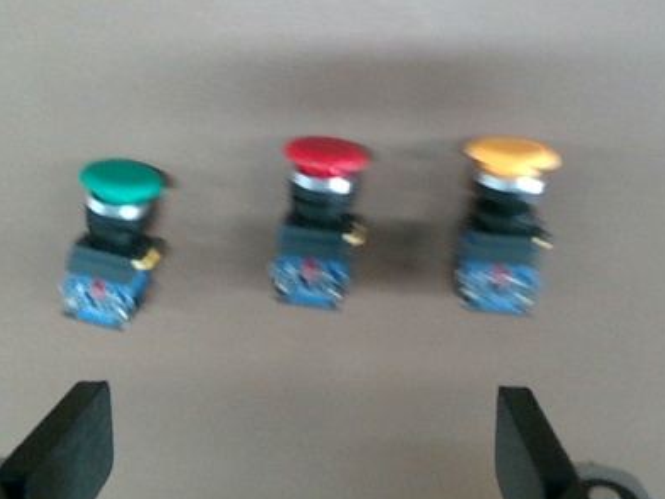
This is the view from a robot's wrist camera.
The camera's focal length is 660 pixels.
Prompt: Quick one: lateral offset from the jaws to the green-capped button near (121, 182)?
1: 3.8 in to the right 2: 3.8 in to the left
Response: 2: 3.8 in to the left

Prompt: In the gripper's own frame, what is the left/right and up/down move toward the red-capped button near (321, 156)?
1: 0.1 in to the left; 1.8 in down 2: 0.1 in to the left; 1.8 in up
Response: 2: 0.1 in to the left; 1.8 in up

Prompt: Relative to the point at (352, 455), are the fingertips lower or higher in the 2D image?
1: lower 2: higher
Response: 2: higher

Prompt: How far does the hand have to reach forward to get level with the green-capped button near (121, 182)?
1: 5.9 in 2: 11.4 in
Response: 1: 5.9 in

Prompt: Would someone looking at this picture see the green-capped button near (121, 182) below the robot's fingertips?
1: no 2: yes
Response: 1: no

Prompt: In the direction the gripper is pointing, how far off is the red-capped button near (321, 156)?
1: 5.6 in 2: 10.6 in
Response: 1: 5.6 in

